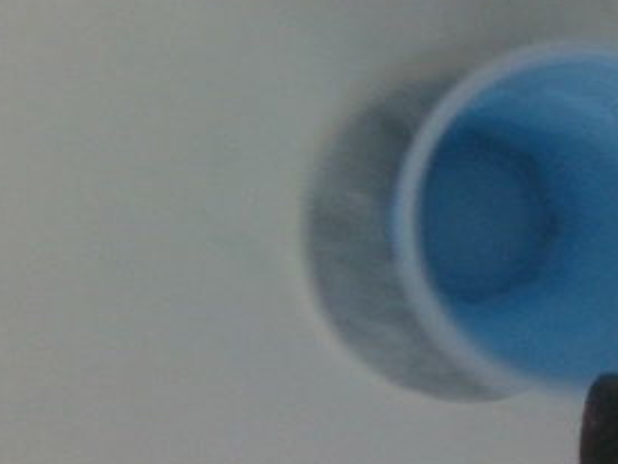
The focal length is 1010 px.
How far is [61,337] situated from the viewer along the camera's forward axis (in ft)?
0.898

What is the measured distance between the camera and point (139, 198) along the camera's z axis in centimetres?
27.5

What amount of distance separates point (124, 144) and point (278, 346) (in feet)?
0.230

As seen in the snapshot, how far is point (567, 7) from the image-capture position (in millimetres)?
288

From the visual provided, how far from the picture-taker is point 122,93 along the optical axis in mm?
275

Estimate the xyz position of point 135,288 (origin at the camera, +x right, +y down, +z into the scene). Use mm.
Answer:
(-48, 15, 276)

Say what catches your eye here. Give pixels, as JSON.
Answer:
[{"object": "cup mat", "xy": [359, 252]}]

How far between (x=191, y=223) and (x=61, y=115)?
0.151 feet

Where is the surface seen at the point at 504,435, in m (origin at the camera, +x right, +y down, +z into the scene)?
(0.054, 0.057, 0.288)

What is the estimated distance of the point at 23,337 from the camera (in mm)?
272

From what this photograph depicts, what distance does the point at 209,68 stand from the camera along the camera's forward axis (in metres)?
0.277

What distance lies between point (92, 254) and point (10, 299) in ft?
0.083

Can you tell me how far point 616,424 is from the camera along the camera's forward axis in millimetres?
110

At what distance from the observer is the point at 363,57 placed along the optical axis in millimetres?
281

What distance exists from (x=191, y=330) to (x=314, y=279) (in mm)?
37
